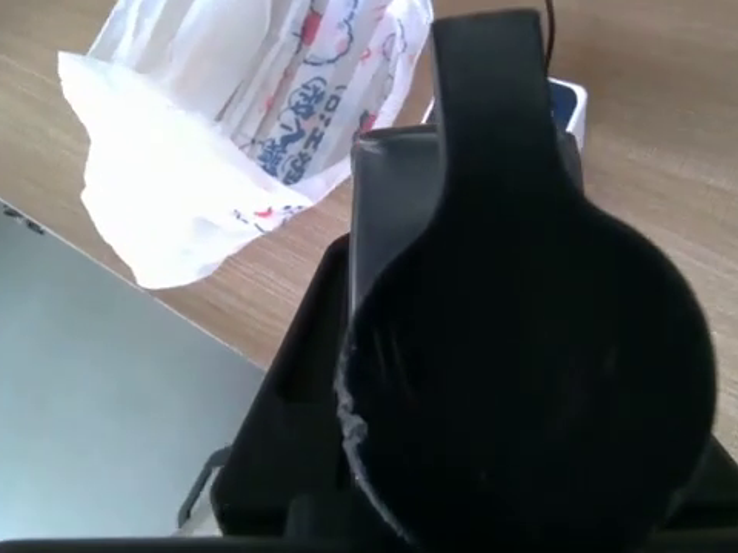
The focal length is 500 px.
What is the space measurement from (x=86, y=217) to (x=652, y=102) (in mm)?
478

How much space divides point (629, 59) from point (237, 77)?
326 millimetres

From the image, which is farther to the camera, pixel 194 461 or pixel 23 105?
pixel 194 461

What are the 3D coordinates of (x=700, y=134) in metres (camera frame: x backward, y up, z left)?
(-0.338, 0.100, -0.233)

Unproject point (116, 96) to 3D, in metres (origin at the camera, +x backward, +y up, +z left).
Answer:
(-0.336, 0.119, 0.165)

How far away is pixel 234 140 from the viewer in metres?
0.442

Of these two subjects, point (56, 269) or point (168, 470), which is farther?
point (56, 269)

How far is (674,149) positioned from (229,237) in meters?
0.323

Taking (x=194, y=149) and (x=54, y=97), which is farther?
(x=54, y=97)

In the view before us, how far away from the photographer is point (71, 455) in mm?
1252

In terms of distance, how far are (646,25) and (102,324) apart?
4.486 ft

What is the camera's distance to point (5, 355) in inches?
55.06

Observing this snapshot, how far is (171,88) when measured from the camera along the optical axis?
17.15 inches

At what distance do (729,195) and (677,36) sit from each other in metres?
0.137

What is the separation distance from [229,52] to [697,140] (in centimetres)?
38.3

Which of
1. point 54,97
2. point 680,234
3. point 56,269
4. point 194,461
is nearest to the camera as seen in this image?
point 680,234

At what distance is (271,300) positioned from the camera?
387mm

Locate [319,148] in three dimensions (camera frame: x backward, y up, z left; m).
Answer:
(-0.419, 0.106, 0.041)

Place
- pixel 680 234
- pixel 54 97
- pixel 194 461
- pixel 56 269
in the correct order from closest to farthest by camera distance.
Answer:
1. pixel 680 234
2. pixel 54 97
3. pixel 194 461
4. pixel 56 269

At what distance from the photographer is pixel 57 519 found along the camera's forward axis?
3.975ft

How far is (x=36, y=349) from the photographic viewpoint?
1.379 m

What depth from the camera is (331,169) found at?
1.160 feet

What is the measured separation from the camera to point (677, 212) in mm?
325
